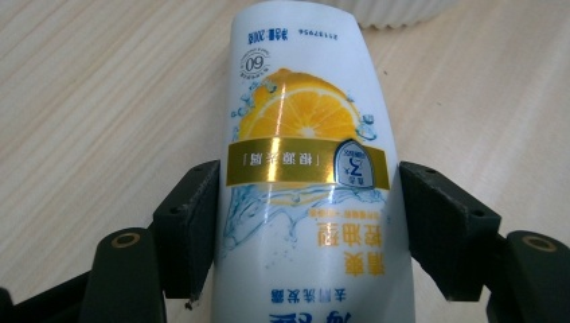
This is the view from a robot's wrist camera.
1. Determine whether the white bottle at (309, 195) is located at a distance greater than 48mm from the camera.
yes
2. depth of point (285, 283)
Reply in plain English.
About 64mm.
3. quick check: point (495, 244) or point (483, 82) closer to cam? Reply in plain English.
Point (495, 244).
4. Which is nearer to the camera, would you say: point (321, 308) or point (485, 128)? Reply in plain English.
Closer: point (321, 308)
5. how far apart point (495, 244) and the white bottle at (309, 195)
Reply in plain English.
They're about 42mm apart.
